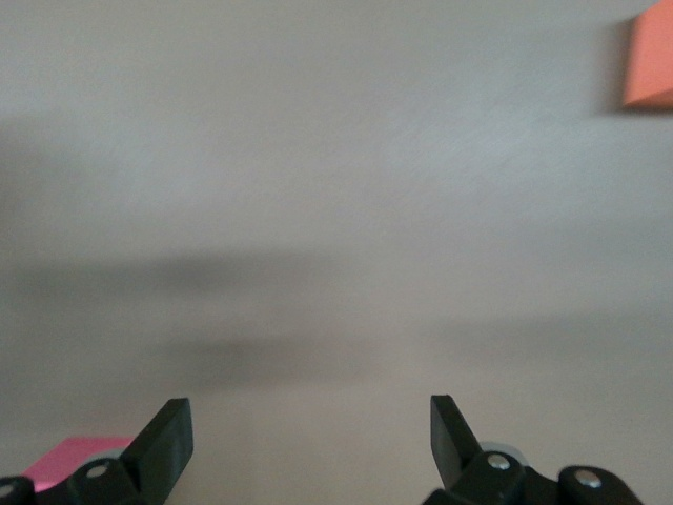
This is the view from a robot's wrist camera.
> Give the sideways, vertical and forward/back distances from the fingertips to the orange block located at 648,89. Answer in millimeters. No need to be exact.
227 millimeters to the right, 159 millimeters up, 133 millimeters forward
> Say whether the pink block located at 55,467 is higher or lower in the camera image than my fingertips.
lower
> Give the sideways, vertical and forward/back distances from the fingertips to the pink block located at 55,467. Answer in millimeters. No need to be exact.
204 millimeters to the left, 119 millimeters down, 132 millimeters forward
